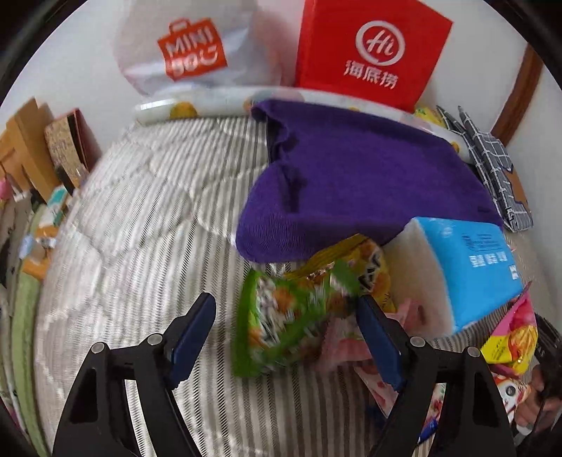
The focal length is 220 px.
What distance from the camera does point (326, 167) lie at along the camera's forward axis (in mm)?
226

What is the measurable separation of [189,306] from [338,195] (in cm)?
16.3

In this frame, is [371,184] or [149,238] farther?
[371,184]

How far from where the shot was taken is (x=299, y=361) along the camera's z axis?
0.125m

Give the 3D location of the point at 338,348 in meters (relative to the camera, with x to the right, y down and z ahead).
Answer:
(0.031, 0.061, 0.108)

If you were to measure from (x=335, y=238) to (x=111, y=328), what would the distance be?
18.3cm

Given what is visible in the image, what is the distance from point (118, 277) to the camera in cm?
13.6

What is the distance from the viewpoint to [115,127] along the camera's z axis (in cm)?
37.9

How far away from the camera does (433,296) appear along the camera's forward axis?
0.368ft

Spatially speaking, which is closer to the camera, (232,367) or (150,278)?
(232,367)

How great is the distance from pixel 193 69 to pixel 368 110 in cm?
26.3

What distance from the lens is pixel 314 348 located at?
11.6 cm

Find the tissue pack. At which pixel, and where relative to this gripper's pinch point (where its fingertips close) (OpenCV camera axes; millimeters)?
(467, 267), offset (128, -15, -21)

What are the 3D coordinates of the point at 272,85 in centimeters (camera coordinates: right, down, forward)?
(-1.9, -24.2, 28.0)

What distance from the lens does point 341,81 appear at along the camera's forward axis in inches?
10.98

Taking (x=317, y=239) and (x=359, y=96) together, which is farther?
(x=359, y=96)

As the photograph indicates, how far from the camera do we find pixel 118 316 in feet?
0.395

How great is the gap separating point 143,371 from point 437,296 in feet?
0.514
